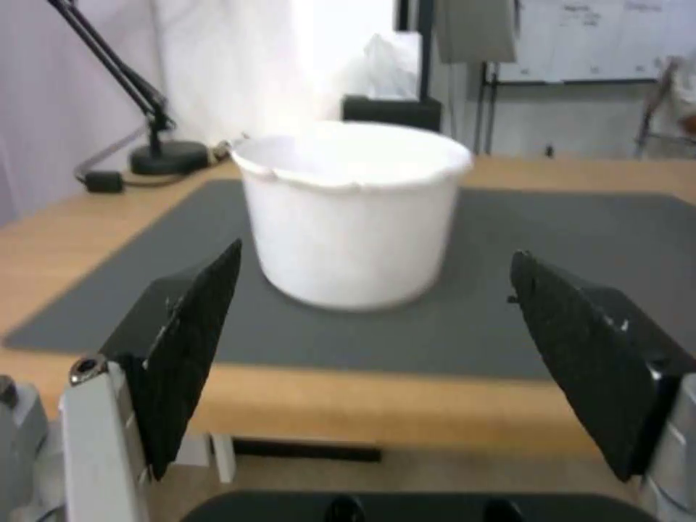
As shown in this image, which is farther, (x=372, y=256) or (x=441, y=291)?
(x=441, y=291)

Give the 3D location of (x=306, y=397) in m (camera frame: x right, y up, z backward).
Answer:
(-0.029, -0.072, -0.251)

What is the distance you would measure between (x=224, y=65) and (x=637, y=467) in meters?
0.891

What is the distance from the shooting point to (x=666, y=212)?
1.757 feet

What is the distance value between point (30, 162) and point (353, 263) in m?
0.951

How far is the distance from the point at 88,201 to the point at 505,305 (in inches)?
23.77

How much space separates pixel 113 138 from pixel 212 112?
0.763 ft

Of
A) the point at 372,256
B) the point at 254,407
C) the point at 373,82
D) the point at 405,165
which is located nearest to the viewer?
the point at 254,407

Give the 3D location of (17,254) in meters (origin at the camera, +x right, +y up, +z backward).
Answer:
(-0.377, 0.007, -0.397)

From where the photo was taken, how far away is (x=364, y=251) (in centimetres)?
29.4

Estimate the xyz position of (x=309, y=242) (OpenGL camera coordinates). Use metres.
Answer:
(-0.031, 0.013, -0.294)

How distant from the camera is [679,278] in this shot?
379 mm

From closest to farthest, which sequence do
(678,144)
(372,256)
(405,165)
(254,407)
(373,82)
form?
(254,407) < (372,256) < (405,165) < (373,82) < (678,144)

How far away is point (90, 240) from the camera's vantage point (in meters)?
0.430

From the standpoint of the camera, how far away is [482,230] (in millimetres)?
467

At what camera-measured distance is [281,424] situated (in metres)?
0.248

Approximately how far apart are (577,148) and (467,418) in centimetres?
332.5

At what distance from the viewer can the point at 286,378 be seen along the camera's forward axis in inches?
10.27

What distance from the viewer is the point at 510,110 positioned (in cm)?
283.7

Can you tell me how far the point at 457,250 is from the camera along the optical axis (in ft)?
1.388

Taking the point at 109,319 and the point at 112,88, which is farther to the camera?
the point at 112,88

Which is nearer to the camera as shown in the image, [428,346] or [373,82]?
[428,346]

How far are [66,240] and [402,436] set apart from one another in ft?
1.445
